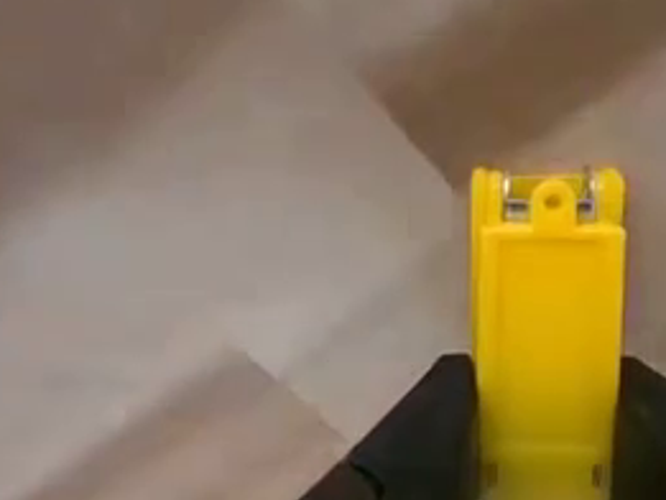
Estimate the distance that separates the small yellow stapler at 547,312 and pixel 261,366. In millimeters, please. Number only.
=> 47
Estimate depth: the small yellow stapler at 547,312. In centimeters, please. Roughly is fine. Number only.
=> 9
